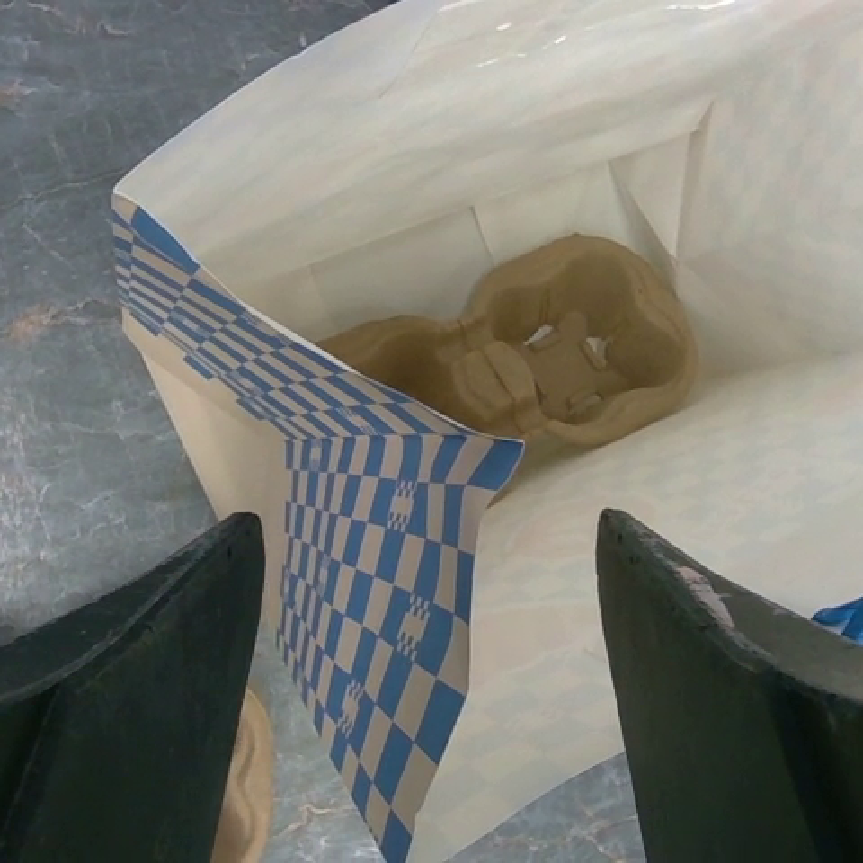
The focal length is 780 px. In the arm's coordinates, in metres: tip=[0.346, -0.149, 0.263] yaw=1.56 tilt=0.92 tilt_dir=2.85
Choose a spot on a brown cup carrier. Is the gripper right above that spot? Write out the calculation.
Brown cup carrier: pixel (565, 360)
Spot straight below the gripper: (258, 467)
Offset right in the picture ≈ 0.149 m
Offset up in the picture ≈ 0.053 m
Picture right, in the arm's axes = (cos(yaw), sin(yaw)) = (cos(1.56), sin(1.56)) = (0.011, 1.000)
Picture up, in the arm's axes = (-sin(yaw), cos(yaw)) = (-1.000, 0.011)
Move = offset right × picture right + offset up × picture up = 0.149 × (0.011, 1.000) + 0.053 × (-1.000, 0.011) = (-0.051, 0.150) m
Target = tip + move = (0.346, -0.149) + (-0.051, 0.150) = (0.295, 0.001) m
Length of the move = √((-0.051)² + 0.150²) = 0.158 m
Lined up (within 0.02 m)? 0.158 ≥ 0.02, so no
